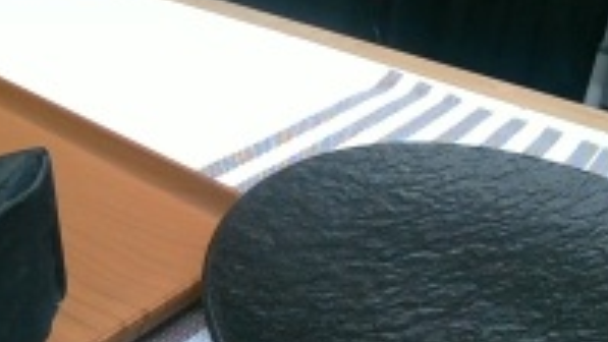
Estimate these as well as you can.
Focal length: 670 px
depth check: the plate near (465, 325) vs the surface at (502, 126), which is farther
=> The surface at (502, 126)
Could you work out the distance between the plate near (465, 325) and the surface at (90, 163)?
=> 191 millimetres
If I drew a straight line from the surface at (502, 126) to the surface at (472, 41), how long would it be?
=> 1677 millimetres
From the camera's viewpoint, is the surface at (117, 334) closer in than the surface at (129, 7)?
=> Yes
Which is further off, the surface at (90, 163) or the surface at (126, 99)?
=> The surface at (126, 99)
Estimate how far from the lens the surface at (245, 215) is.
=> 254 millimetres
